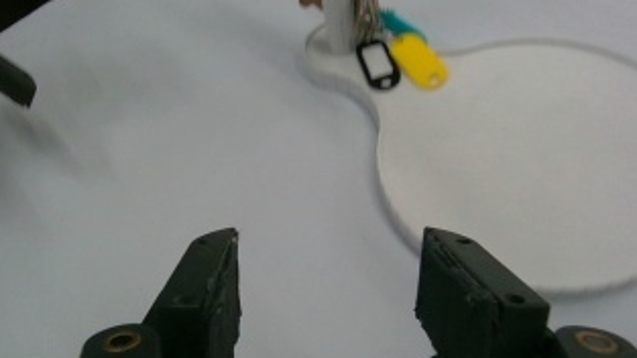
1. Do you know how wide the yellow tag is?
Around 2.4 centimetres, I'd say.
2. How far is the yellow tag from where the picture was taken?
Depth: 28.7 centimetres.
